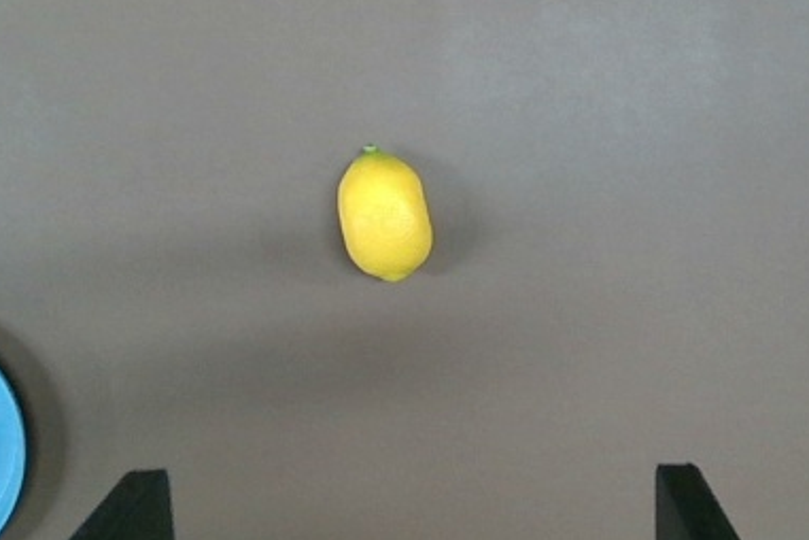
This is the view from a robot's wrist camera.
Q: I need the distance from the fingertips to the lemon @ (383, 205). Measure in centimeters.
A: 37.3cm
